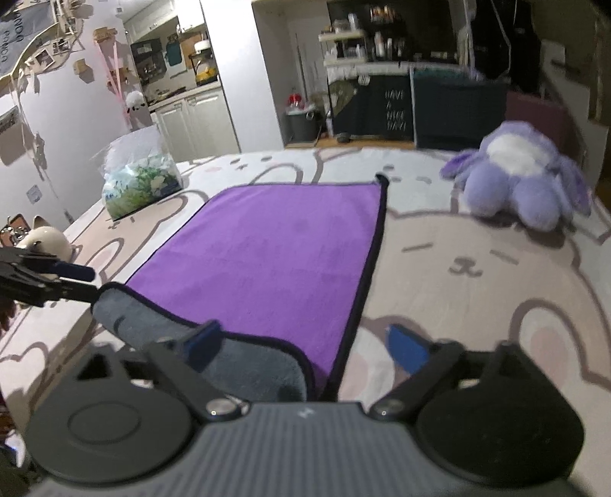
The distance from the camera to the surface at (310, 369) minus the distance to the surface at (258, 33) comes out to -139 centimeters.
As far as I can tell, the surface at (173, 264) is 34 centimeters from the camera.
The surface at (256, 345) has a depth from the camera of 21 centimeters.
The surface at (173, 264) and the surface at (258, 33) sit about 207 centimeters from each other.
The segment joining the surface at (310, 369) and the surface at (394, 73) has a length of 201 centimeters.
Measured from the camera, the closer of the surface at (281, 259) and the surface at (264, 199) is the surface at (281, 259).
